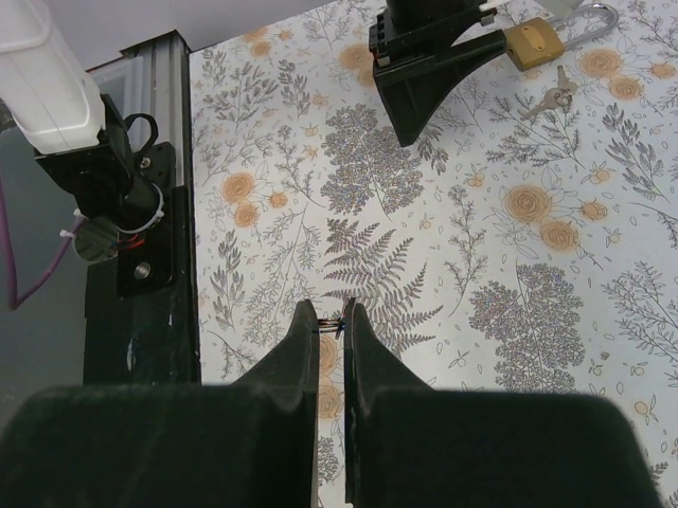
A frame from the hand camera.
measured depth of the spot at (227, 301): 41.6 centimetres
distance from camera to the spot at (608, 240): 35.1 centimetres
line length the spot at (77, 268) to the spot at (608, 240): 55.3 centimetres
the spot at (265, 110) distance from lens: 51.0 centimetres
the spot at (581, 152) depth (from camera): 38.9 centimetres
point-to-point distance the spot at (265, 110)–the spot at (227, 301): 24.4 centimetres
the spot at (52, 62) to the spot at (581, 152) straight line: 44.7 centimetres
